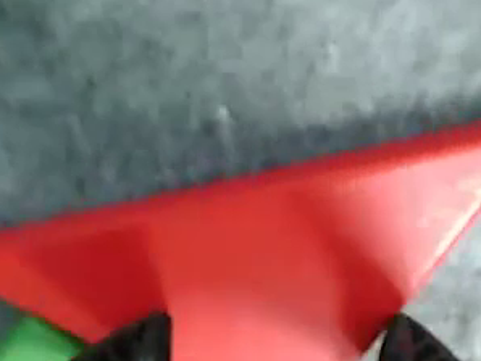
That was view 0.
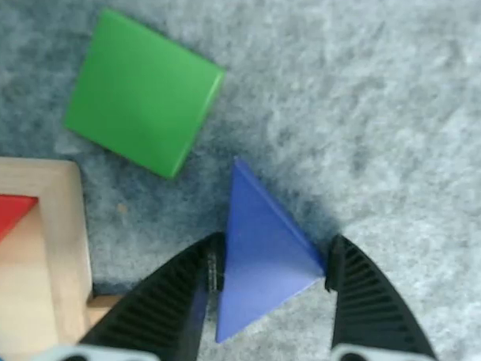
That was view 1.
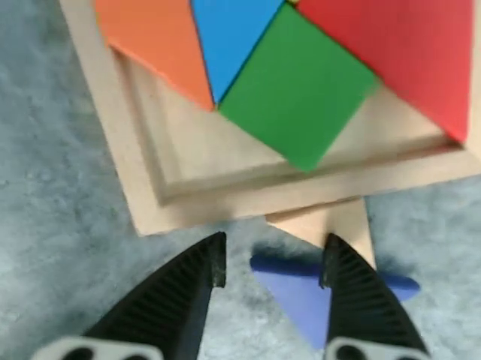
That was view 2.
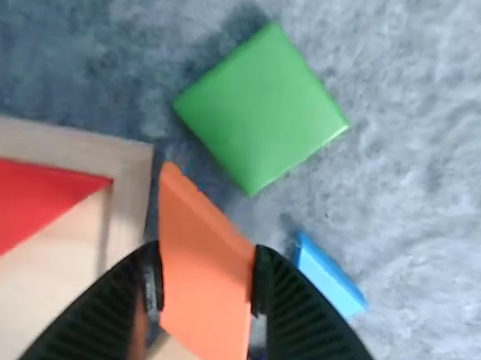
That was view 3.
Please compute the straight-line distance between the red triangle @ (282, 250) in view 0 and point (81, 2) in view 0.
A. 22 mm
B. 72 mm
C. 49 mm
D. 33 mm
C. 49 mm
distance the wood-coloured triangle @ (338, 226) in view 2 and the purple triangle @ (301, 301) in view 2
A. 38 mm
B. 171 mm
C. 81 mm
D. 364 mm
A. 38 mm
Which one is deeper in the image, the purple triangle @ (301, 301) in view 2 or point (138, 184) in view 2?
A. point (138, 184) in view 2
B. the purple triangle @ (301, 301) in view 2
B. the purple triangle @ (301, 301) in view 2
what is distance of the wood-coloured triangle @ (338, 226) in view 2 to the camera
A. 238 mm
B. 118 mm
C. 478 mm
B. 118 mm
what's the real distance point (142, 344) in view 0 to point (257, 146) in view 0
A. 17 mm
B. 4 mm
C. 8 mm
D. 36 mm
D. 36 mm
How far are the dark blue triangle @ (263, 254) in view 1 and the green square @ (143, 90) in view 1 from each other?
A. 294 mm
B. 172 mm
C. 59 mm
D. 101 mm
C. 59 mm
